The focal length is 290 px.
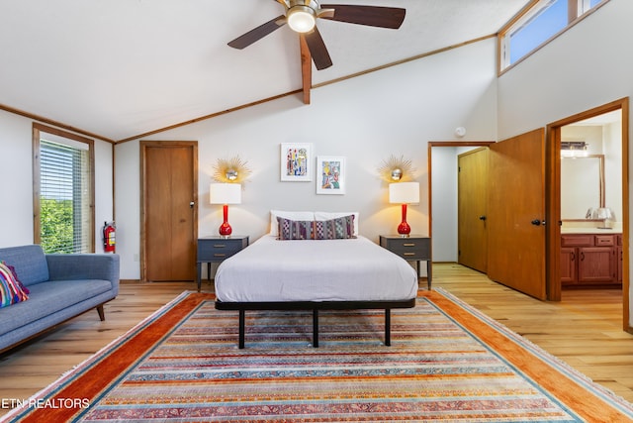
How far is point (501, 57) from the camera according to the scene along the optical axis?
432cm

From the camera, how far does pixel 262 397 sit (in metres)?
1.73

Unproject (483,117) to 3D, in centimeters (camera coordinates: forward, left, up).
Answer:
(443, -252, 142)

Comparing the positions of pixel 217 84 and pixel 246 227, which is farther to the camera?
pixel 246 227

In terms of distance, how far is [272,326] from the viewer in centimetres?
273

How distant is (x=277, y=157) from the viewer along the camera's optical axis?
14.4 ft

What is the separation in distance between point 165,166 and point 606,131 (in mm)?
6599

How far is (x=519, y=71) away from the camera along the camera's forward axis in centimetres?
394

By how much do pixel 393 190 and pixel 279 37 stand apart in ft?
7.78

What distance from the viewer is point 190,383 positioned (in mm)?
1857

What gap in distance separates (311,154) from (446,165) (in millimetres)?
3048

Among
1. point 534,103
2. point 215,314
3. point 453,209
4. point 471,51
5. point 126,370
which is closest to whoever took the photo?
point 126,370

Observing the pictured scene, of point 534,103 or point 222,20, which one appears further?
point 534,103

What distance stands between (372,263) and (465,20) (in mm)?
3419

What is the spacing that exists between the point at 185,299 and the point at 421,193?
356cm

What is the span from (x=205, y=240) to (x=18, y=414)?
2.45 metres

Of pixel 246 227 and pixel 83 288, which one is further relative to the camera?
pixel 246 227

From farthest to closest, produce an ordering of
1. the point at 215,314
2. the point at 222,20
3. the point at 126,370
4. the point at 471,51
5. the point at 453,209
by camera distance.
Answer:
1. the point at 453,209
2. the point at 471,51
3. the point at 215,314
4. the point at 222,20
5. the point at 126,370

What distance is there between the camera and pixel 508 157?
4.04 meters

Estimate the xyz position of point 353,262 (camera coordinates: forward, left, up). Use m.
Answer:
(2.31, -0.29, -0.40)

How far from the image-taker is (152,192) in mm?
4406

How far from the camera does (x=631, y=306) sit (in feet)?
8.36

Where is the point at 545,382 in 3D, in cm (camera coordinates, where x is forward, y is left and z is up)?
(185, -145, -108)
